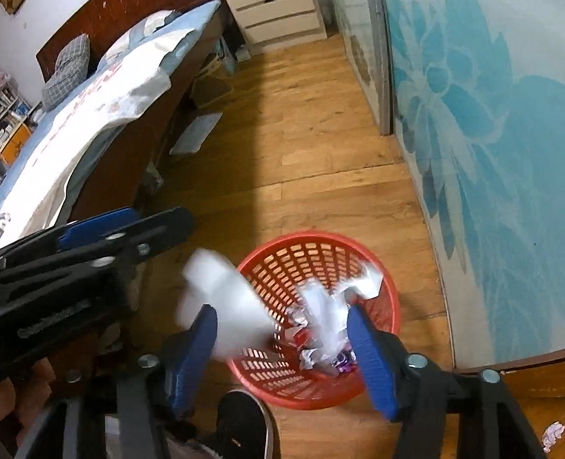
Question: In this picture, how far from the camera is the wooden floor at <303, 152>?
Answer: approx. 35.8 inches

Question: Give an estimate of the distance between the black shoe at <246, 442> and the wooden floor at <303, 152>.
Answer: approx. 33.9 inches

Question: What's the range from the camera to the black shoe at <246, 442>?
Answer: approx. 16.4 inches

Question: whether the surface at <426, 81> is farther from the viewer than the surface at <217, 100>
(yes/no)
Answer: no

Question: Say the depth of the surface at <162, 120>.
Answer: approx. 27.0 inches

